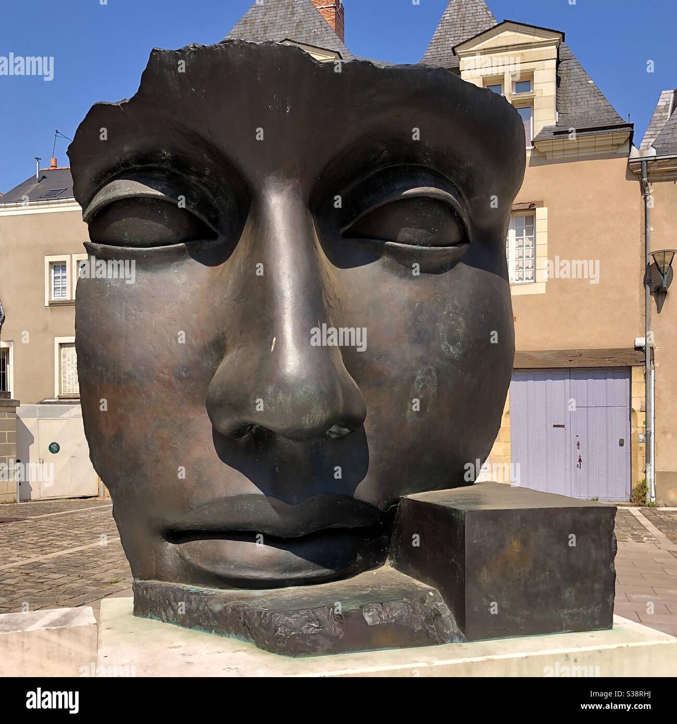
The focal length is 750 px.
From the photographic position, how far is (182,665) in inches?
71.5

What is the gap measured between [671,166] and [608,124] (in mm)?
1256

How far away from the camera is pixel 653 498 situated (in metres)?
12.4

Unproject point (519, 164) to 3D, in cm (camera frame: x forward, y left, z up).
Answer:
(242, -59, 64)

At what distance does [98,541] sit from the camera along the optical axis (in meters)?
9.50

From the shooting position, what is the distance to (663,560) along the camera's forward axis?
25.4 feet

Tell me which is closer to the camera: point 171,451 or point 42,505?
point 171,451

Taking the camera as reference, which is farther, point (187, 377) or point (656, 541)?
point (656, 541)

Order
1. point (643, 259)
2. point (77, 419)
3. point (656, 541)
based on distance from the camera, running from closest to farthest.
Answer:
point (656, 541), point (643, 259), point (77, 419)

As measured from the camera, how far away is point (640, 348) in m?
12.5

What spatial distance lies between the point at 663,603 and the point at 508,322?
14.3ft

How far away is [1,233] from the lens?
19.4 metres

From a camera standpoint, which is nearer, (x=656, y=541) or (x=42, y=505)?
(x=656, y=541)

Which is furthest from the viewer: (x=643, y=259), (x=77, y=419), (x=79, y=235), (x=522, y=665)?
(x=79, y=235)

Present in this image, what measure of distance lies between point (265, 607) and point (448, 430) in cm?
77

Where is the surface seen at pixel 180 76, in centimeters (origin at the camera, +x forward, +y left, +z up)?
(199, 42, 76)

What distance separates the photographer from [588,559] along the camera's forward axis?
1959 millimetres

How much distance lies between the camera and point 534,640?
6.25 ft

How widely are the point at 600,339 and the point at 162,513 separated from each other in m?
11.7

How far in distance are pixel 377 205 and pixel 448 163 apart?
26cm

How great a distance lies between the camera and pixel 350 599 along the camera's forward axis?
1954 millimetres

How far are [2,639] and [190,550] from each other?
2.13 ft

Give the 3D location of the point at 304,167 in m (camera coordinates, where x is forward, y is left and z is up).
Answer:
(2.07, 0.09, 0.54)
